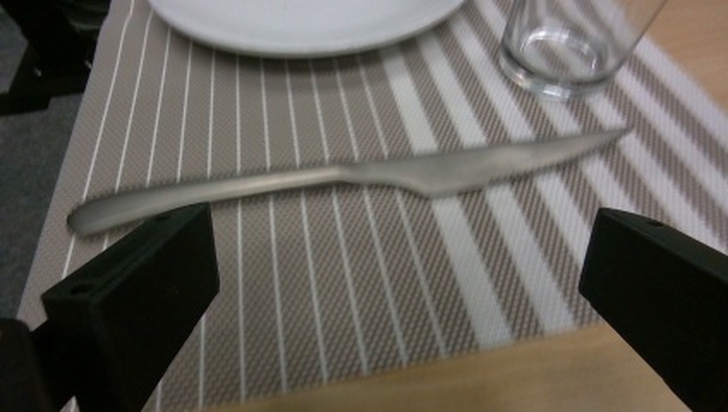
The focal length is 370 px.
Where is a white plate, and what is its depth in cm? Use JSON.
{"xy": [263, 28], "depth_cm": 20.5}
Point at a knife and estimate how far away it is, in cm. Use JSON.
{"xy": [438, 175], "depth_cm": 15.2}
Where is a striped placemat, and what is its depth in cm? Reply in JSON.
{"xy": [383, 278], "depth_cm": 13.3}
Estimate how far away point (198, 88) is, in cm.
18.8
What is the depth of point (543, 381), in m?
0.115
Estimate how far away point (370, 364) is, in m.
0.118
